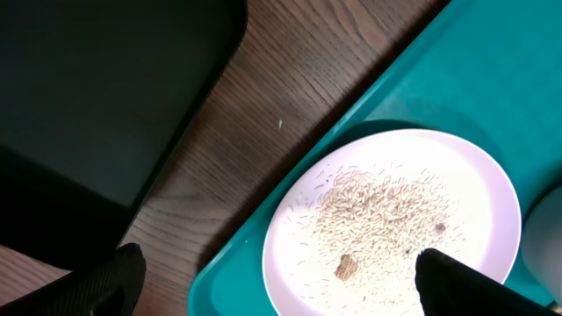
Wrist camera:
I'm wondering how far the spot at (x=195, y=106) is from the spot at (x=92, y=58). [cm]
6.6 centimeters

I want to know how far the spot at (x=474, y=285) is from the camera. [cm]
6.8 centimeters

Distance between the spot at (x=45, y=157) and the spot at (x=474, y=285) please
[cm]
23.6 centimeters

